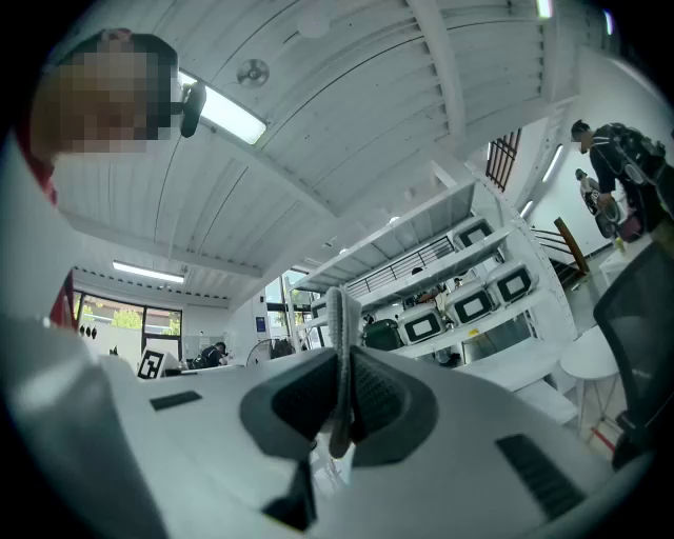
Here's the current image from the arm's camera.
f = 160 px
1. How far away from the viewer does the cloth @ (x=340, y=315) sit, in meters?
0.104 meters.
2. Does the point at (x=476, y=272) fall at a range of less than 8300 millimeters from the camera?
Yes.
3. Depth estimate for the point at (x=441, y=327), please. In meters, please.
0.959 meters.
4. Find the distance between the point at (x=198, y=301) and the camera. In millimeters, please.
3101 millimeters.
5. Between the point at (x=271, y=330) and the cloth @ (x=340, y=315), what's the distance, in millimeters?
5244 millimeters.
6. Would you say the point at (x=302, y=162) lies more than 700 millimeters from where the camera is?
Yes.
